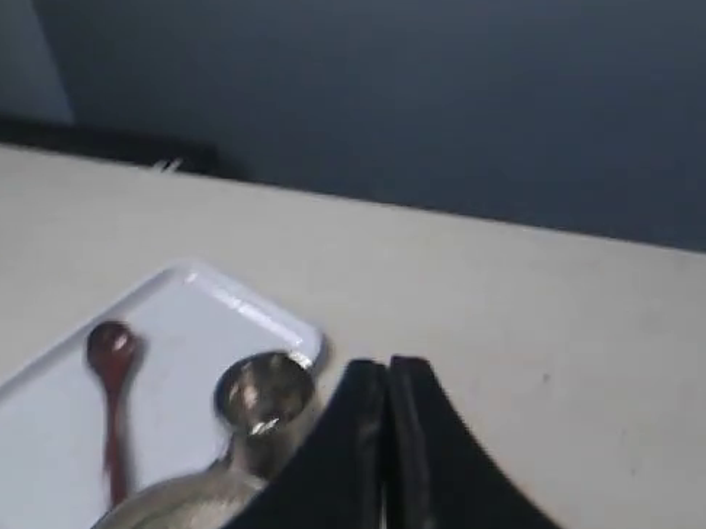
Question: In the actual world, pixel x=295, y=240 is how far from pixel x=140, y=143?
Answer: 50.9 centimeters

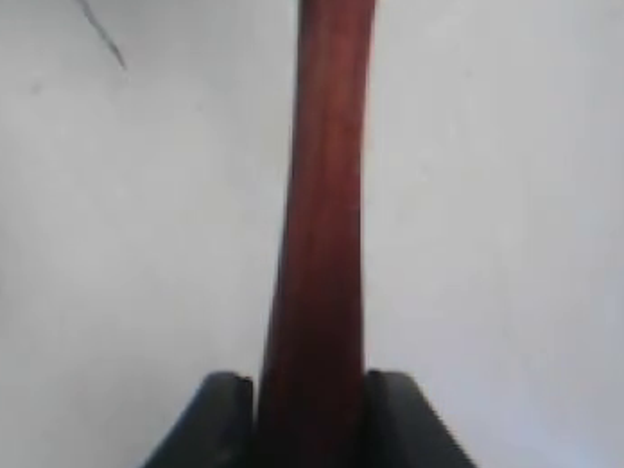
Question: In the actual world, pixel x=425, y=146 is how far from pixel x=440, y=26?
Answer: 4.6 centimeters

